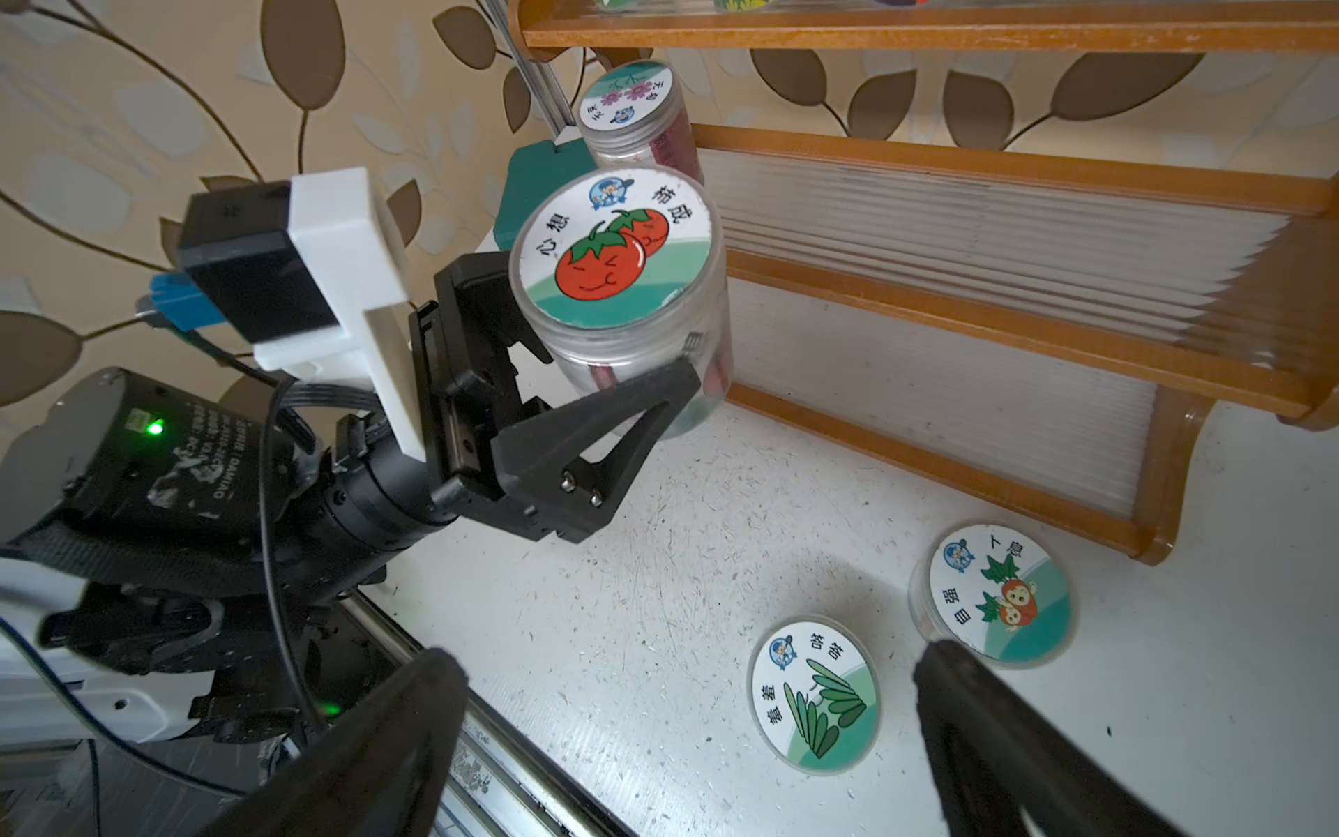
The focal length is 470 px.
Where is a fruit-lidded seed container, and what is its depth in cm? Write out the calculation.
Pixel: (621, 291)
Endpoints: (522, 312), (727, 296)
Size in the image = √((727 - 522)² + (312 - 296)²) = 206 px
Actual size ≈ 7.8 cm
Depth = focal length · actual size / size in the image = 470 · 7.8 / 206 = 17.8 cm
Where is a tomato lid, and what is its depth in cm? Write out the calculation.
Pixel: (616, 239)
Endpoints: (523, 290), (706, 205)
Size in the image = √((706 - 523)² + (290 - 205)²) = 202 px
Actual size ≈ 7.7 cm
Depth = focal length · actual size / size in the image = 470 · 7.7 / 202 = 17.9 cm
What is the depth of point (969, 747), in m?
0.079
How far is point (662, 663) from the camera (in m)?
0.405
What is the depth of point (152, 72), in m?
0.445
